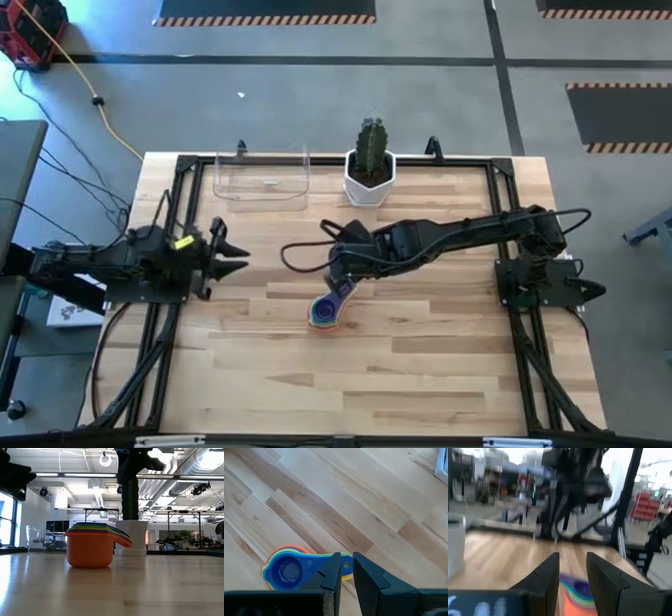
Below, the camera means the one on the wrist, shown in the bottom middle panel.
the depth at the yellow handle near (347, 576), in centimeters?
23.5 cm
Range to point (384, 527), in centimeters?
29.5 cm
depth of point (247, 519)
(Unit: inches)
12.8 in
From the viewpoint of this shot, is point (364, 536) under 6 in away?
No
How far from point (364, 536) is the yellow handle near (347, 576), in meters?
0.095 m
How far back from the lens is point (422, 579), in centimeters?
27.6 cm
